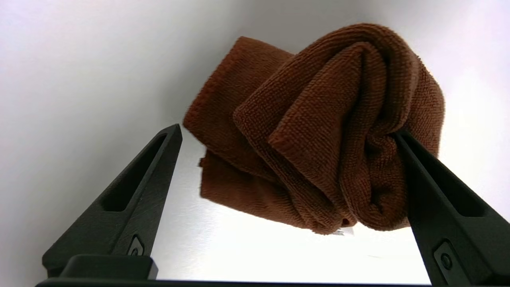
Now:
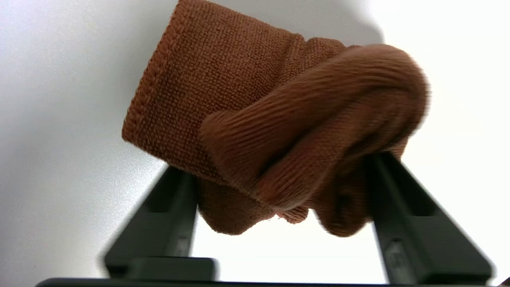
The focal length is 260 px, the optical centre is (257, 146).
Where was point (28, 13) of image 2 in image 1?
[109, 61]
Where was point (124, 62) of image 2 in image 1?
[176, 95]
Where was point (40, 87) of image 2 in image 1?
[112, 115]
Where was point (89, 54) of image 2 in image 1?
[150, 89]
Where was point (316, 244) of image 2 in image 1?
[342, 260]
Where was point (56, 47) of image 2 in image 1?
[126, 84]
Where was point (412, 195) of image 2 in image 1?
on the gripper
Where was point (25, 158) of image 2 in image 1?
[96, 172]
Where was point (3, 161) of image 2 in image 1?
[80, 174]
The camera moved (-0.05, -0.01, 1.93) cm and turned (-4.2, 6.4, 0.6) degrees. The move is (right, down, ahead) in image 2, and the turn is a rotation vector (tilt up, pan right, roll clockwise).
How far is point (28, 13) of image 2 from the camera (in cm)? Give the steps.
Same point in image 1: (109, 61)
Lens distortion: small
Without the rotation = (109, 61) rotated by (4.2, -6.4, -0.6) degrees = (62, 34)
Shift in x = 62 − 28 = 34 px
Pixels from centre = 62 − 257 = -195 px
Depth = (focal length × move right − pixels from centre × move ahead) / shift = (260 × (-0.05) − (-195) × 1.93) / 34 = (-13 − (-376.35)) / 34 = 363.35 / 34 = 10.7 cm
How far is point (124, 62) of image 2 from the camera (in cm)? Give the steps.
Same point in image 1: (176, 95)
Lens distortion: small
Without the rotation = (176, 95) rotated by (4.2, -6.4, -0.6) degrees = (140, 73)
Shift in x = 140 − 124 = 16 px
Pixels from centre = 140 − 257 = -117 px
Depth = (focal length × move right − pixels from centre × move ahead) / shift = (260 × (-0.05) − (-117) × 1.93) / 16 = (-13 − (-225.81)) / 16 = 212.81 / 16 = 13.3 cm
